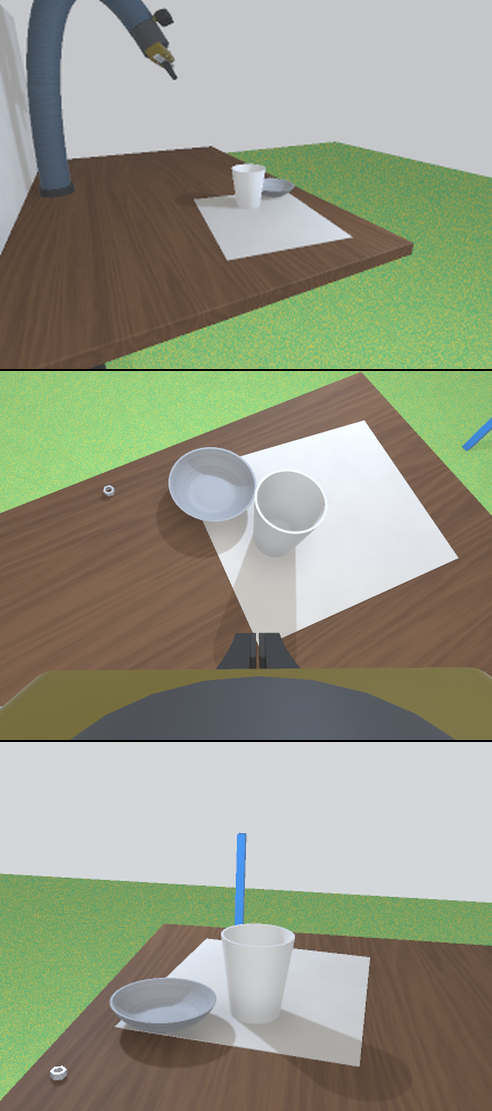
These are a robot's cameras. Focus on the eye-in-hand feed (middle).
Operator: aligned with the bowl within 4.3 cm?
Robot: no
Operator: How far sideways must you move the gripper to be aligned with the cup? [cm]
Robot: 4.2 right
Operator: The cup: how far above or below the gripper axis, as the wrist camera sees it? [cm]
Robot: 2.8 up
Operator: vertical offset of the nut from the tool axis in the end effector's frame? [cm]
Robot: 5.3 up
